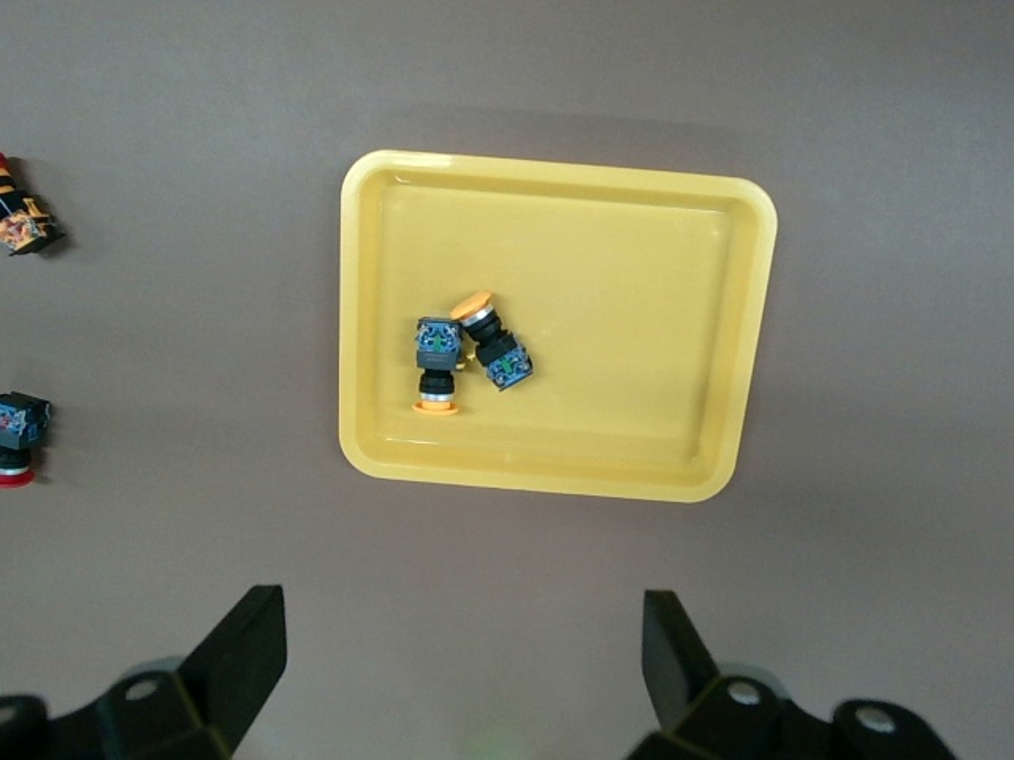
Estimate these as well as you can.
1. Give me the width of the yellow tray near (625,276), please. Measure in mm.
332 millimetres.
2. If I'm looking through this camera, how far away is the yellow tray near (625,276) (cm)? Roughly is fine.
50 centimetres.
